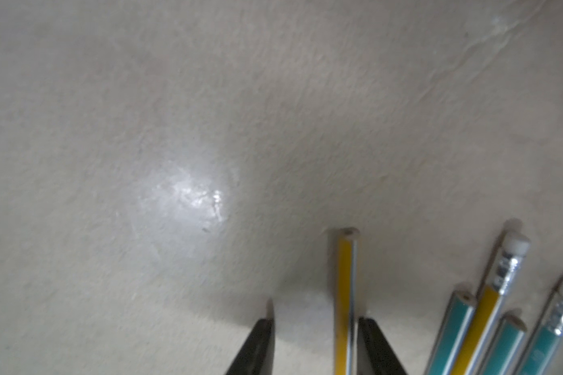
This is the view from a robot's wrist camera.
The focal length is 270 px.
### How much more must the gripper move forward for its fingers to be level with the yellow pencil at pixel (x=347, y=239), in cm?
0.6

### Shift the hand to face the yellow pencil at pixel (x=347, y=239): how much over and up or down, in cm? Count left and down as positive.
[-0.9, -3.4]

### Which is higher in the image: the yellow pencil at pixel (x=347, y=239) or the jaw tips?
the yellow pencil at pixel (x=347, y=239)

